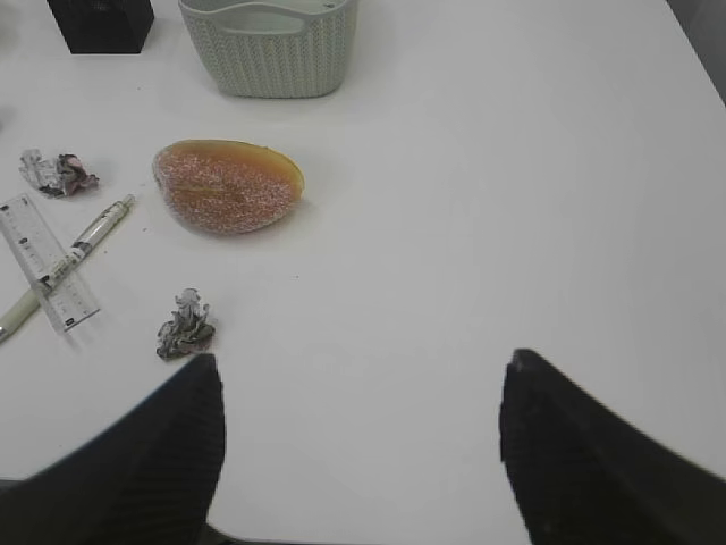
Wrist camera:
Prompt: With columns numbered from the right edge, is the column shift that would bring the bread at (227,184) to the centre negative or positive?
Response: negative

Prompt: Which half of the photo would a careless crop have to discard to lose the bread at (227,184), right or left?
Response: left

